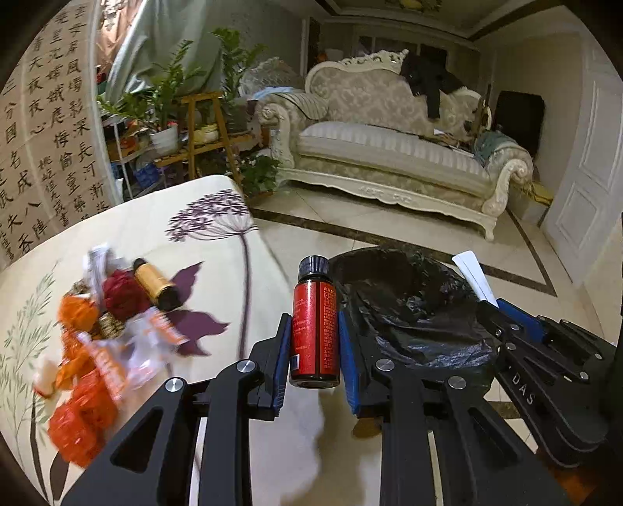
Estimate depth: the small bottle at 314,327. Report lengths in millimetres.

~103 millimetres

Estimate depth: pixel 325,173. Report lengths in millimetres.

~1475 millimetres

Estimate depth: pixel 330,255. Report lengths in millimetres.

~1185 millimetres

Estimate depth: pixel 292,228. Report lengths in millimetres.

~1336 millimetres

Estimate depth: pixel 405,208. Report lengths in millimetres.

~1555 millimetres

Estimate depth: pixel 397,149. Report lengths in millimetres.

~1228 millimetres

